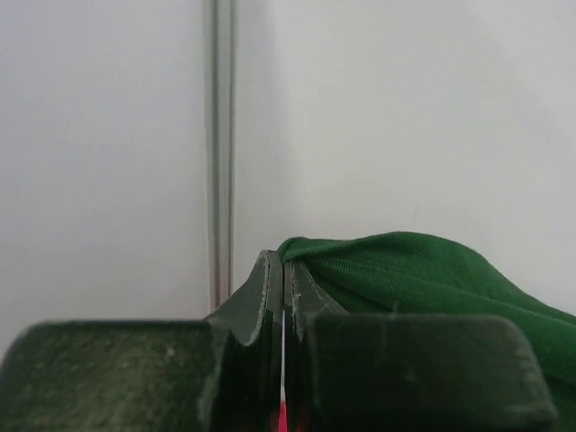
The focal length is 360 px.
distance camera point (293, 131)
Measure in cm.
46.7
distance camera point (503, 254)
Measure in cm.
44.1
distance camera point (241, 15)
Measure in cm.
43.2
